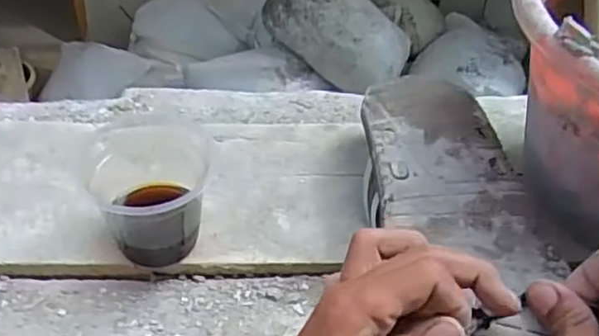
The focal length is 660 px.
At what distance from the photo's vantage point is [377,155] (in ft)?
1.50

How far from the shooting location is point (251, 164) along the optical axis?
0.52 metres

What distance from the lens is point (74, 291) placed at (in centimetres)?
44.6

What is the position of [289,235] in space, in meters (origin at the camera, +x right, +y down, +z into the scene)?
(-0.007, 0.048, 0.471)

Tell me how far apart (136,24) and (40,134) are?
1.86 metres

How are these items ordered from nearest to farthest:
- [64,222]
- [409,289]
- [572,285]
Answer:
[409,289]
[572,285]
[64,222]

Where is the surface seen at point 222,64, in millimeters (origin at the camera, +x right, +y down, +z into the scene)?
(-237, -316, 2040)

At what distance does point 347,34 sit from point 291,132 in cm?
132.0

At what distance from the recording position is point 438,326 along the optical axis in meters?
0.32

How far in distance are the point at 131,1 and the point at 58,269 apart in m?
2.14

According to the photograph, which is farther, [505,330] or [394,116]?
[394,116]

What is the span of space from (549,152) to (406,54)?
1.55m

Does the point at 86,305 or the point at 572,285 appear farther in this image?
the point at 86,305

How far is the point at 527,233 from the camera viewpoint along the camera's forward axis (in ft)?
1.32

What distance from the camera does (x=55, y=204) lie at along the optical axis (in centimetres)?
48.3

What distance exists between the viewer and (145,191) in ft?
1.50

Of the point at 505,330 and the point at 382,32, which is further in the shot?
the point at 382,32

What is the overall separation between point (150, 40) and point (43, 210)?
75.43 inches

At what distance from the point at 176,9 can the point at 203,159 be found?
6.151 feet

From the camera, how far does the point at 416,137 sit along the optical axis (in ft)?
1.52

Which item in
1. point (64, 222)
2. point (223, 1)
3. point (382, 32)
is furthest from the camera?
point (223, 1)

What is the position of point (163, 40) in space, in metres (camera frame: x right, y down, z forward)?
(-0.470, -0.442, 2.305)

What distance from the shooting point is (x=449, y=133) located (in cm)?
46.9
